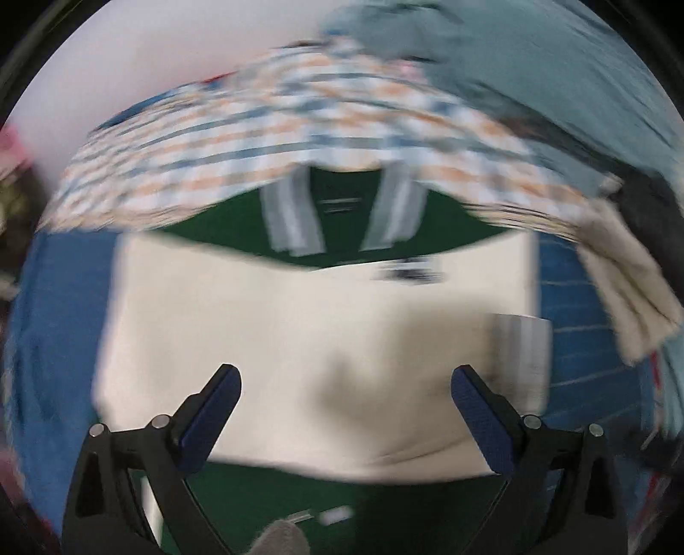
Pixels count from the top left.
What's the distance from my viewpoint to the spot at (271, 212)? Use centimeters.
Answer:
Close to 31.4 centimeters.
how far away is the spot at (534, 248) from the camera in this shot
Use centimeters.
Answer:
Roughly 28.2 centimeters from the viewpoint.
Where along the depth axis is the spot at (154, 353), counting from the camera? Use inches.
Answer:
Close to 9.4 inches.
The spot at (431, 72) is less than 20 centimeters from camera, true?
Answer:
No
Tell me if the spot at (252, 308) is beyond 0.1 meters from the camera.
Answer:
Yes
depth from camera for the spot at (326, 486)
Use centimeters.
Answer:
Around 19.1 centimeters.
